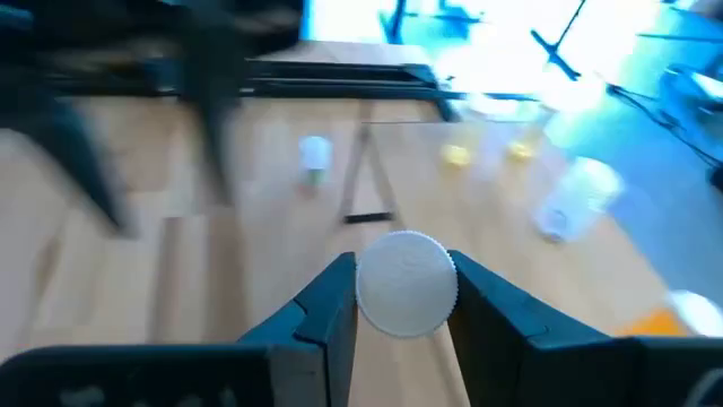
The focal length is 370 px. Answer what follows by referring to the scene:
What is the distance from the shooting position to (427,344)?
36.9 cm

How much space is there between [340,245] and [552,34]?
11.289 ft

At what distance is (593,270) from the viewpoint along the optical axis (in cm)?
28.2

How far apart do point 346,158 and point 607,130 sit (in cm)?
243.9

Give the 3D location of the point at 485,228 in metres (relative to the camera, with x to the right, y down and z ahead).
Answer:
(0.091, 0.020, 0.287)

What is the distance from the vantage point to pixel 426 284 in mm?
88

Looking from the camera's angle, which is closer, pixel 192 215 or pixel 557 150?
pixel 557 150

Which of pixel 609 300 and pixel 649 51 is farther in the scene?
pixel 649 51

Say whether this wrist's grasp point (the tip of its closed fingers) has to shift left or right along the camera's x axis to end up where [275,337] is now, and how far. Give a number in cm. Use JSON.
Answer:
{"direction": "left", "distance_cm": 2.6}

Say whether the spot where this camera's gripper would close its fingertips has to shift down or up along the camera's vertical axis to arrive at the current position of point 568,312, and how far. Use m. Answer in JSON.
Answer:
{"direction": "down", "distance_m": 0.058}

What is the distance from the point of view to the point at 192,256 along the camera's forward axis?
378 mm

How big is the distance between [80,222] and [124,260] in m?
0.070

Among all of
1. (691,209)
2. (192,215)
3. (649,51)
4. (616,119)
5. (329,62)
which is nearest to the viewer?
(192,215)

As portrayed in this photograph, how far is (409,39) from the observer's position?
261.7cm

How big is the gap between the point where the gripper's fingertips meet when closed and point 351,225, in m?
0.334

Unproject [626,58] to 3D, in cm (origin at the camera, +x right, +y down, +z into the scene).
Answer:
(218.5, -123.1, 307.3)

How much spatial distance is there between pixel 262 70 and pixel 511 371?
60.0 centimetres

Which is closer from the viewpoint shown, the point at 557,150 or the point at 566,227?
the point at 566,227

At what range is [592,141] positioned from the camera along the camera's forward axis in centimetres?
222.0

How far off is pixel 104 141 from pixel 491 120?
461 mm

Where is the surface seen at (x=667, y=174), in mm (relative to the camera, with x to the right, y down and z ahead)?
(1768, -169, 2147)

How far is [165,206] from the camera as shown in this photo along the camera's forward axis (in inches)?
16.10

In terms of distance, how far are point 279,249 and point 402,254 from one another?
33.3 cm

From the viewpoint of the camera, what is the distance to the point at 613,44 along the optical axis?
316.1 centimetres

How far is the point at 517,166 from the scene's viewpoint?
340 millimetres

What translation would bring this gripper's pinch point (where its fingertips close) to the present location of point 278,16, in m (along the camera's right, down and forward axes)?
(-0.054, -0.107, 0.063)

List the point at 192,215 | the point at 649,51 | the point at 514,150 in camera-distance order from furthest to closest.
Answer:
the point at 649,51 → the point at 192,215 → the point at 514,150
